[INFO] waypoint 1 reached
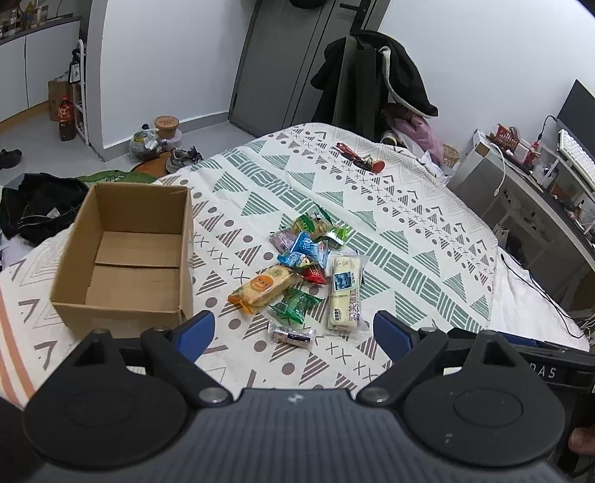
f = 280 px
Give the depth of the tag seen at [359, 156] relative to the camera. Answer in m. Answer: 0.747 m or so.
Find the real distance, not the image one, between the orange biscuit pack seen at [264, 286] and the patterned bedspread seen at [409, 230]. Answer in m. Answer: Close to 0.377 m.
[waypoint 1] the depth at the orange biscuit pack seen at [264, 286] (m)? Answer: Estimated at 0.366 m.
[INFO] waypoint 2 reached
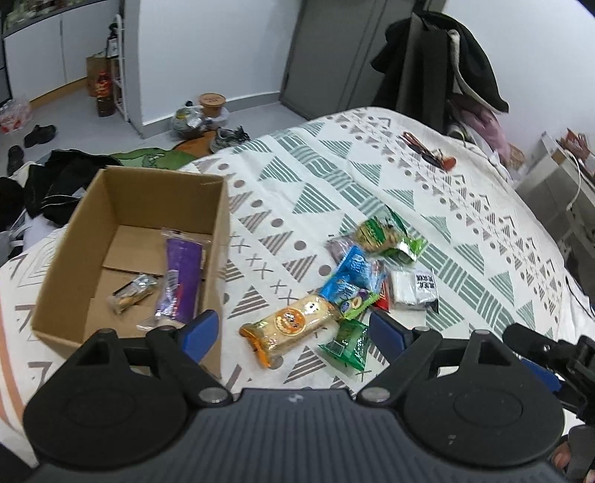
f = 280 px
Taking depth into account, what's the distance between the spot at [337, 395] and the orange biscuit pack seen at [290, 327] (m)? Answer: Roughly 0.210 m in a straight line.
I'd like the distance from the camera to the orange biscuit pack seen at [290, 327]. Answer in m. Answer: Its depth is about 0.266 m.
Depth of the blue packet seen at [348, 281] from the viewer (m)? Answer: 0.314 m.
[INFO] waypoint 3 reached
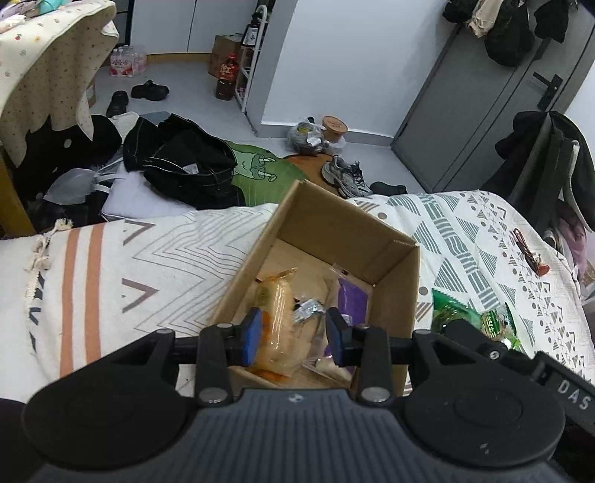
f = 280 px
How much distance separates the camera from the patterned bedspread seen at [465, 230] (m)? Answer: The camera is 0.487 m from the patterned bedspread seen at [465, 230].
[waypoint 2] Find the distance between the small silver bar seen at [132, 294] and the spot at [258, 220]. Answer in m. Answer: Close to 0.189 m.
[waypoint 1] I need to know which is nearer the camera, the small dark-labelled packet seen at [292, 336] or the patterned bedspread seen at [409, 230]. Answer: The small dark-labelled packet is in front.
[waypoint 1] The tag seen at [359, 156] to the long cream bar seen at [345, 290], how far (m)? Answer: Best guess: 0.501 m.
